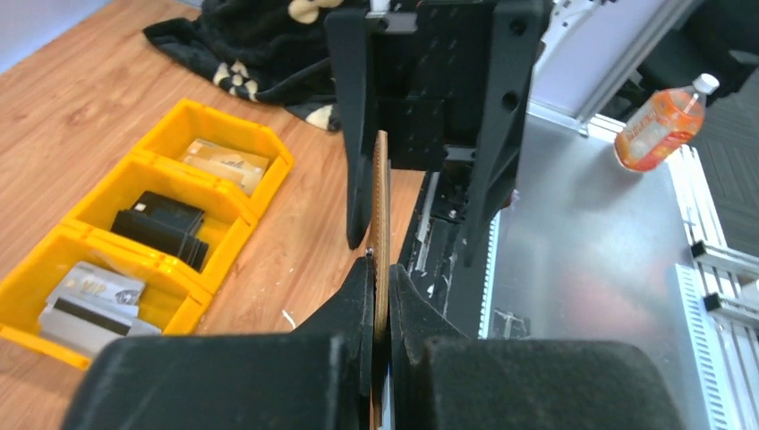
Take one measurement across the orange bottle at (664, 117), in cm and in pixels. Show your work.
Real size ≈ 10.3 cm
Opposite edges: (647, 100), (687, 140)
Apparent size = √((687 - 647)² + (140 - 100)²) = 57 px
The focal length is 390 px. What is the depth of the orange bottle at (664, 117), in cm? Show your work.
Distance = focal length · real size / apparent size = 390 · 10.3 / 57 = 70.5 cm
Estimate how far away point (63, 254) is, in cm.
43.8
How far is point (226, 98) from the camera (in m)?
0.69
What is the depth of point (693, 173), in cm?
84.9
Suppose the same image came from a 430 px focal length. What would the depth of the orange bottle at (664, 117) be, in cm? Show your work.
Distance = focal length · real size / apparent size = 430 · 10.3 / 57 = 77.7 cm
